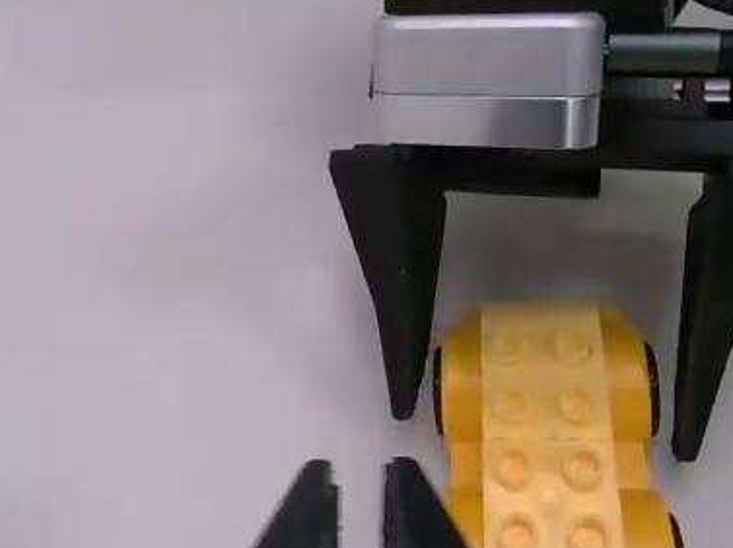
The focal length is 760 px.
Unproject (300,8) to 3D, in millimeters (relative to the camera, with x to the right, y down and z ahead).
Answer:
(-33, -131, 365)

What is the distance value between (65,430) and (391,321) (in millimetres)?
128

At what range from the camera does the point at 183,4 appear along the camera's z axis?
38.5 centimetres

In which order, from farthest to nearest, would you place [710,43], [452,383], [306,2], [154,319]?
[306,2] → [154,319] → [452,383] → [710,43]

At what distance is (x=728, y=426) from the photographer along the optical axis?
225 millimetres

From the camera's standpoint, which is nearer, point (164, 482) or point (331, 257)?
point (164, 482)

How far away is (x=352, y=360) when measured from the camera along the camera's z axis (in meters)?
0.26

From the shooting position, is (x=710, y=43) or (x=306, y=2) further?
(x=306, y=2)

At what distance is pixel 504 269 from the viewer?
266 millimetres

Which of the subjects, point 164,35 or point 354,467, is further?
point 164,35

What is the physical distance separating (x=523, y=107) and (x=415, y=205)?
6.9 centimetres

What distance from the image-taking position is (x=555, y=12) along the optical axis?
0.444ft

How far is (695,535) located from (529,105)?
0.449 ft

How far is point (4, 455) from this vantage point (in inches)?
10.28

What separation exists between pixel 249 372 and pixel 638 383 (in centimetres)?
12.7

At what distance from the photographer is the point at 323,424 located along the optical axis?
247 mm

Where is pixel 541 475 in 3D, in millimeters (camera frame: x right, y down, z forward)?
(42, 48, 187)

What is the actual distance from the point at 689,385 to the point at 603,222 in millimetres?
88

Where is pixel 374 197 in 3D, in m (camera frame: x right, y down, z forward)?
(0.002, -0.021, 0.204)

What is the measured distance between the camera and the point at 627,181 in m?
0.28

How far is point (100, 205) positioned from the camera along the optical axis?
1.044 ft

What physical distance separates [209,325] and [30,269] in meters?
0.09

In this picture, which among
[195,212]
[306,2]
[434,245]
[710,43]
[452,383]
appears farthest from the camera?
[306,2]
